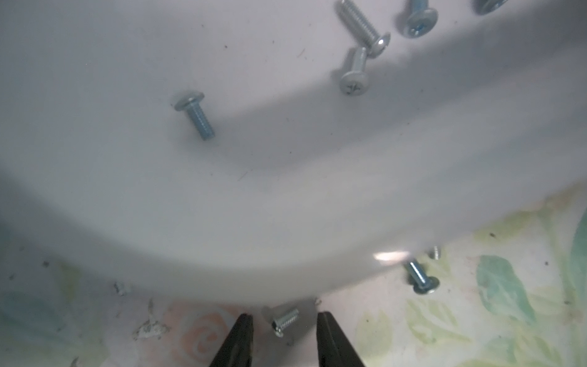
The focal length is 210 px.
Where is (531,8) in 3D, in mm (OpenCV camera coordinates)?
(104, -71, 101)

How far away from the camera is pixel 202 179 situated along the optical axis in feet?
0.294

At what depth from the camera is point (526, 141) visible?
10.7 centimetres

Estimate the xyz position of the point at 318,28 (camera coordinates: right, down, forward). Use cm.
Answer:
(1.0, -6.0, 9.1)

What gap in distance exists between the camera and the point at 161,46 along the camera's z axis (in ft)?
0.281

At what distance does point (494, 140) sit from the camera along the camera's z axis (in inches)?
4.14

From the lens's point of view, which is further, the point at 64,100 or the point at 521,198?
the point at 521,198

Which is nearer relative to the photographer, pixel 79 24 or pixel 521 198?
pixel 79 24

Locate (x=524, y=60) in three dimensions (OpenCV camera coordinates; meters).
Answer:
(0.104, -0.052, 0.102)

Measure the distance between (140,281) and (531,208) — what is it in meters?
0.194

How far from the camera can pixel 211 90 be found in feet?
0.291

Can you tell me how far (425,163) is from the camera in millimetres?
101

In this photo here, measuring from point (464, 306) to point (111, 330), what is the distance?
6.85 inches

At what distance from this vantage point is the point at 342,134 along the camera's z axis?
0.311ft

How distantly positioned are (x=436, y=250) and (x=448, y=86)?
0.072 meters

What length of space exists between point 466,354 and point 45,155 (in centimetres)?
21.9

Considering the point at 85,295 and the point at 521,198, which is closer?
the point at 85,295

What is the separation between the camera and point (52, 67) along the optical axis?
82 millimetres

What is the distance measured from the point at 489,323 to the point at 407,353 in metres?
0.047

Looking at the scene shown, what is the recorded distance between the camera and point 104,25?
8.3 cm

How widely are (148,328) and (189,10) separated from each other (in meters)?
0.129
